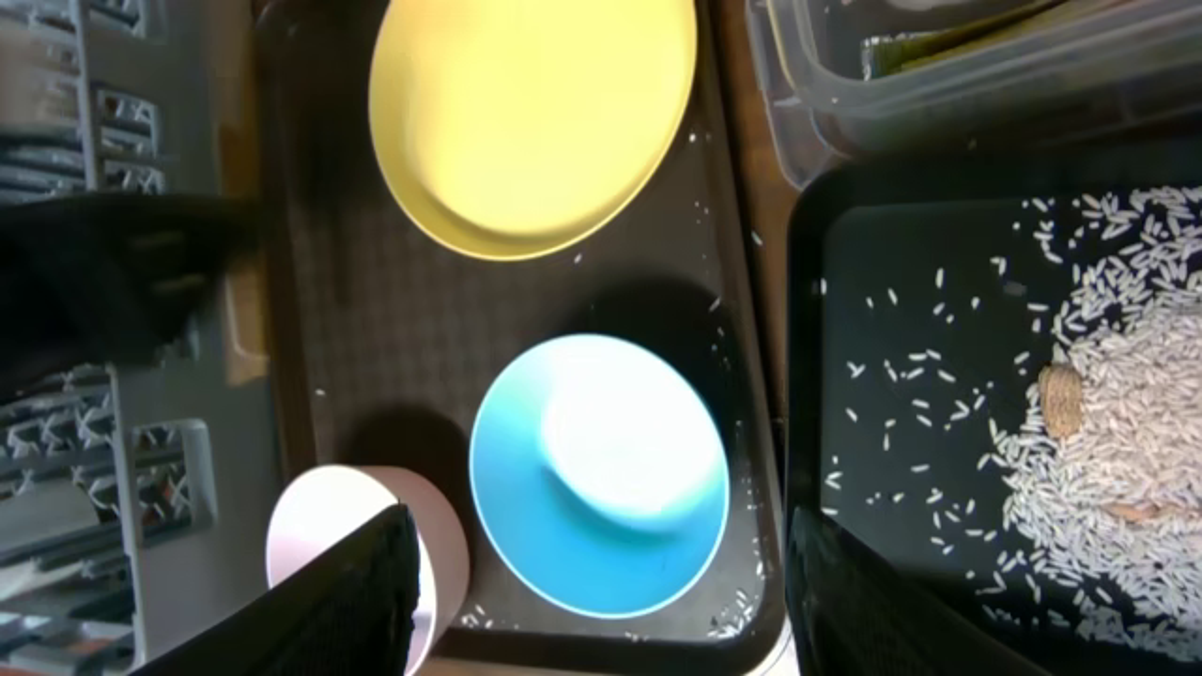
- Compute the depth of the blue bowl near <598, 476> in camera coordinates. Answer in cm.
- 30.1 cm
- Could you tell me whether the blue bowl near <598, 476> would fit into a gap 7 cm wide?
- No
